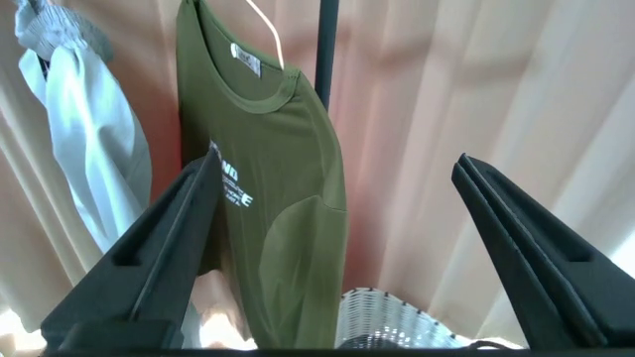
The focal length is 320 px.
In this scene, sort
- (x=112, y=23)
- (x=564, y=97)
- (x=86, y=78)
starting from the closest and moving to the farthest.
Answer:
(x=86, y=78), (x=112, y=23), (x=564, y=97)

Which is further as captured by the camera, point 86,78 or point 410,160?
point 410,160

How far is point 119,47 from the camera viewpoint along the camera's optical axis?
50.4 cm

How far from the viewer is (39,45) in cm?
32.2

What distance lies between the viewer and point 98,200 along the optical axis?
12.39 inches

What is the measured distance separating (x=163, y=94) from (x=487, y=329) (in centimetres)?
121.2

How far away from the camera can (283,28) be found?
528 mm

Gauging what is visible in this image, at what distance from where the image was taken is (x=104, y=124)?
0.30 meters

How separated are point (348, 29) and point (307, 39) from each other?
0.234 ft

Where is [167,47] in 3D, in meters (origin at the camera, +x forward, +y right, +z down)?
(0.511, -0.236, -0.211)

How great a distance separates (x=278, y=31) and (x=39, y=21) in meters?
0.31

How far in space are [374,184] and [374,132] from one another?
14.5cm

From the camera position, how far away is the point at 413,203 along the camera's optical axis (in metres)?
0.82

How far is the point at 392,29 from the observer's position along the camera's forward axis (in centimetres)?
55.1

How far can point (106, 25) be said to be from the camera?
48.2 cm

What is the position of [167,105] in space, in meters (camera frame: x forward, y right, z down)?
(0.576, -0.265, -0.132)

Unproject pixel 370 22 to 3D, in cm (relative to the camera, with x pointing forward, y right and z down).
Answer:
(53.8, 9.1, -26.3)

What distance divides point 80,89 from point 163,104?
0.29 meters

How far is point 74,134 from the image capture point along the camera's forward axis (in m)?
0.31

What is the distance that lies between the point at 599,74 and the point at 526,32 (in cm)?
21.1

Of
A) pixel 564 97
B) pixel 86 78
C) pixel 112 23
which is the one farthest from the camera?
pixel 564 97
